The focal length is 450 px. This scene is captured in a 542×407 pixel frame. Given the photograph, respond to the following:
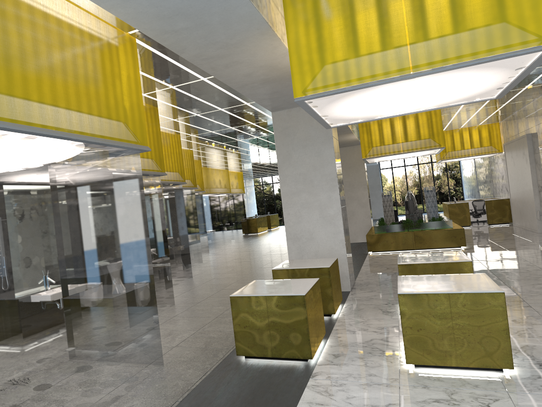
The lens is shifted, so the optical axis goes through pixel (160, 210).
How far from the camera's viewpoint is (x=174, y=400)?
6503 mm

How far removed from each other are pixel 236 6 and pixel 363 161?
21.4m

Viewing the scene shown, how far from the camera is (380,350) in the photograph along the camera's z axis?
7.67 m

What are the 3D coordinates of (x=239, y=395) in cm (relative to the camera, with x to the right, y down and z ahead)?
(111, 264, 646)

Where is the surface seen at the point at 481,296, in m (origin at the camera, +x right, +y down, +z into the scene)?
(4.40, 1.18, 6.20)

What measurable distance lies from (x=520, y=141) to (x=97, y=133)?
937 inches

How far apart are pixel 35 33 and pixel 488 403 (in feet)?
23.7

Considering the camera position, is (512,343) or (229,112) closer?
(512,343)

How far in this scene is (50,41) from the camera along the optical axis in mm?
6081

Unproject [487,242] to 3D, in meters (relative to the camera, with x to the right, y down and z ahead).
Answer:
(14.03, 1.38, 19.45)

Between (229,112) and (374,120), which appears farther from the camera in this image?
(229,112)

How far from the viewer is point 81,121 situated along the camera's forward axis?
6511 millimetres

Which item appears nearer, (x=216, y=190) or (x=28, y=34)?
(x=28, y=34)

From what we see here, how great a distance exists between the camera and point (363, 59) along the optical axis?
622cm

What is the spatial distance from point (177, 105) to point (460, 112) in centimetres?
1532

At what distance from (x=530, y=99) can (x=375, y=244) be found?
29.6 feet

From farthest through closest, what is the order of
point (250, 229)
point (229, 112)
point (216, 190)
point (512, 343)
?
point (250, 229)
point (216, 190)
point (229, 112)
point (512, 343)

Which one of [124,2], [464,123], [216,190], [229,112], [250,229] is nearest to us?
[124,2]

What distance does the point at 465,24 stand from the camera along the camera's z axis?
5.67 m

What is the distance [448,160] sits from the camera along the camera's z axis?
2872cm

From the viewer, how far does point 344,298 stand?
11.9m

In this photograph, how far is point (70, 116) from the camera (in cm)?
629

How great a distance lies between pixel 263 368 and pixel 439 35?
17.9ft
